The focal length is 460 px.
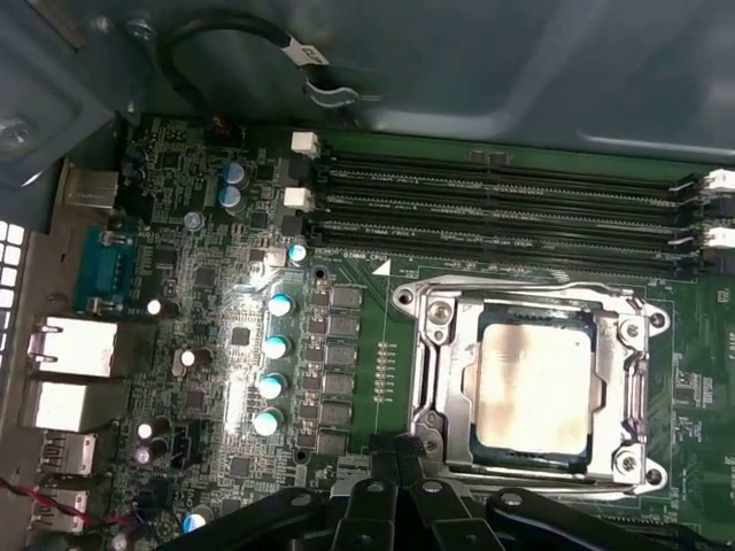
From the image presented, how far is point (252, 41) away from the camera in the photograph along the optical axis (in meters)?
0.133

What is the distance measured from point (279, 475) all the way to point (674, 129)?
18.8 centimetres

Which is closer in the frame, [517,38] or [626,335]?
[517,38]

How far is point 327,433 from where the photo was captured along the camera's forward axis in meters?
0.163

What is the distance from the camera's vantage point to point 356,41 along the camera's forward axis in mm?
133

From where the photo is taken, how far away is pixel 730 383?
0.168 metres

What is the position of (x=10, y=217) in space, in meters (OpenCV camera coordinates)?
(-0.103, -0.018, 0.130)

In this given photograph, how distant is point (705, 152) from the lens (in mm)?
172

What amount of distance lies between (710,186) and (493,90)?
8.6 cm

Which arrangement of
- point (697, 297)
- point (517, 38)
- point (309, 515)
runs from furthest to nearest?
point (697, 297)
point (517, 38)
point (309, 515)

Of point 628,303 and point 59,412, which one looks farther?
point 628,303

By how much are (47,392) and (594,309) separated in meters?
0.186

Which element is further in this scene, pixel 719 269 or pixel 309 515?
pixel 719 269

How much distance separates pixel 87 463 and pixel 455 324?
13.4cm

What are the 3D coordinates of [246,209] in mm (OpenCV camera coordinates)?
(-47, -28, 175)

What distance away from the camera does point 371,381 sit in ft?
0.550

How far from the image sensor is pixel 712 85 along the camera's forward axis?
0.132 metres

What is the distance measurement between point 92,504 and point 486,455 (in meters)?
0.136

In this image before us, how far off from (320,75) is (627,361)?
0.482 ft

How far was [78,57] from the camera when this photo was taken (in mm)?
111

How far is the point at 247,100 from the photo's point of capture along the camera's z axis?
166 mm

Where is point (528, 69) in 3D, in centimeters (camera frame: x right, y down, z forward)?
(4.9, -6.4, 13.7)

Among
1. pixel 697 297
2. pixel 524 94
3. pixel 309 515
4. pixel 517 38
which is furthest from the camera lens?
pixel 697 297
